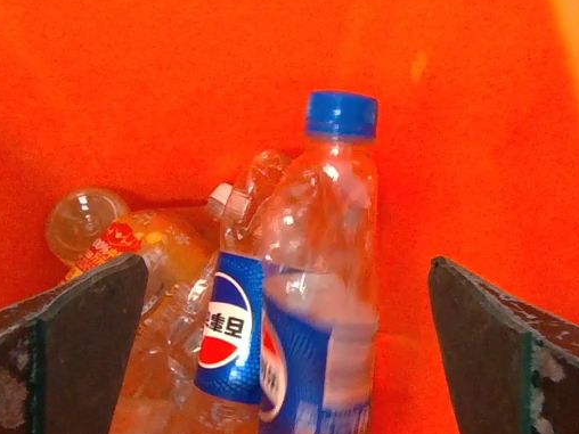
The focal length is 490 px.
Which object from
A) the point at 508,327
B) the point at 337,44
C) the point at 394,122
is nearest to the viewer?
the point at 508,327

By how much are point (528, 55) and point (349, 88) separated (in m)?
0.133

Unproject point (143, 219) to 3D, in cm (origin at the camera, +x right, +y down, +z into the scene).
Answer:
(-9.3, 0.1, 31.7)

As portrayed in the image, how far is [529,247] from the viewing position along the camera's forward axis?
15.0cm

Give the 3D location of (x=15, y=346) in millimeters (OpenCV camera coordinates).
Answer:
(-46, 22, 85)

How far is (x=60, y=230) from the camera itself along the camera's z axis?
377 mm

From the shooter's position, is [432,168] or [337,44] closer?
[432,168]

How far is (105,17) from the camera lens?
243 mm

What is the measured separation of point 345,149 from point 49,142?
21.6cm

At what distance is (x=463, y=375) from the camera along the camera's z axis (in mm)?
115

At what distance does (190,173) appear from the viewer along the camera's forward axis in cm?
36.6

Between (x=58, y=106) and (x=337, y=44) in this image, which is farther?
(x=58, y=106)

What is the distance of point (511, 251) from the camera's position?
161 millimetres

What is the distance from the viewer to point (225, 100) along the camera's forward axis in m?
0.297

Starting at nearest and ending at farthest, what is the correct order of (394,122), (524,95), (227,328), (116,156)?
(524,95)
(227,328)
(394,122)
(116,156)

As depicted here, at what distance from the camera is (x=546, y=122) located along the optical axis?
0.144 m

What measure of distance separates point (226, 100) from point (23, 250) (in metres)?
0.183

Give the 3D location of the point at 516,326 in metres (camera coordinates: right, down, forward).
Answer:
(0.042, 0.020, 0.089)

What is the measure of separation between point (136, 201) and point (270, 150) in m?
0.136

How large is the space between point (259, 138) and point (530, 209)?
20.6 centimetres

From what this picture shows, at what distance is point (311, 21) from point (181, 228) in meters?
0.149

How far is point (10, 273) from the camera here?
1.110ft
